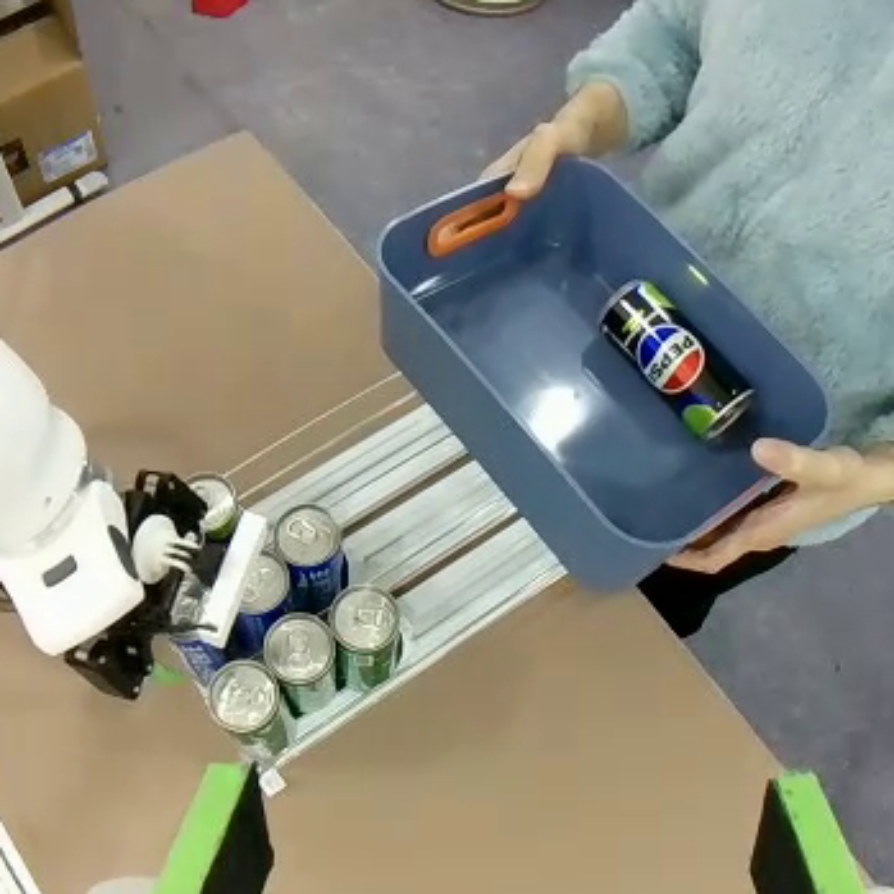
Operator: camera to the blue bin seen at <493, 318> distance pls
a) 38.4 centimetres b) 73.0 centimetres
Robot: b)
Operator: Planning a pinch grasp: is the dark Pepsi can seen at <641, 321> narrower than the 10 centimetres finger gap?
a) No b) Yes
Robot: b)
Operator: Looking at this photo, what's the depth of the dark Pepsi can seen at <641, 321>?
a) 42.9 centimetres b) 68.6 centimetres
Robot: b)
